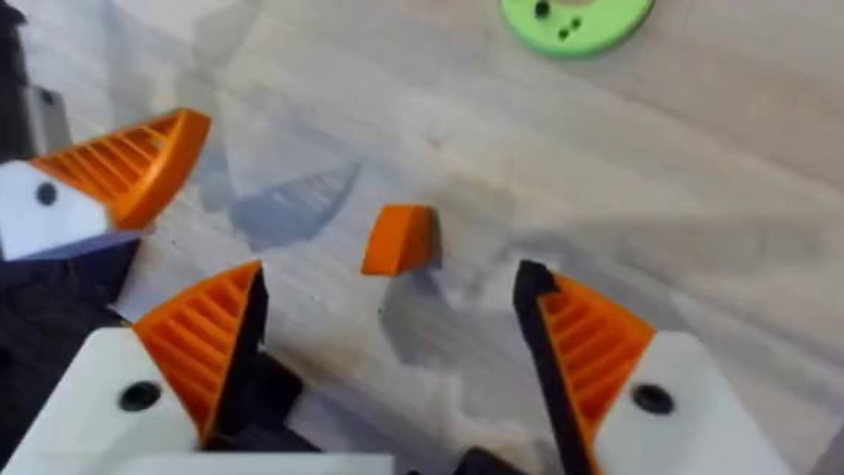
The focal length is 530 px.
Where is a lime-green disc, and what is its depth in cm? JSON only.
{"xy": [567, 29], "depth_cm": 31.5}
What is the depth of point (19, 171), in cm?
22.2
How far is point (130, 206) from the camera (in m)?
0.22
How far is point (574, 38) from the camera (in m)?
0.31
